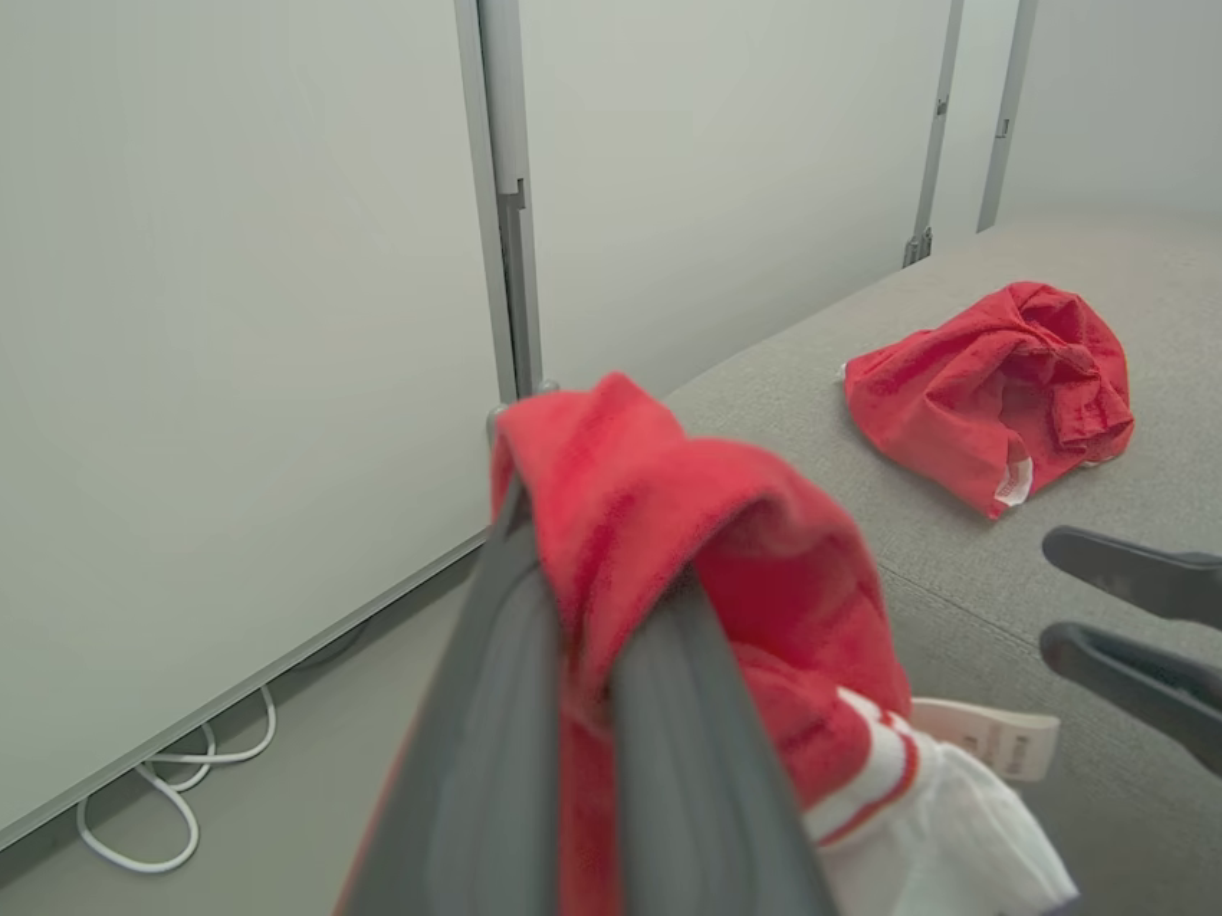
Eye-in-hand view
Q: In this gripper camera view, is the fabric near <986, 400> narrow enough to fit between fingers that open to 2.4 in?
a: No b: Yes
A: a
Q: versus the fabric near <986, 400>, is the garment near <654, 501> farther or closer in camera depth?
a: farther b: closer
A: b
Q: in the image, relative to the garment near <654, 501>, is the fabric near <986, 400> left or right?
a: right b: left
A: a
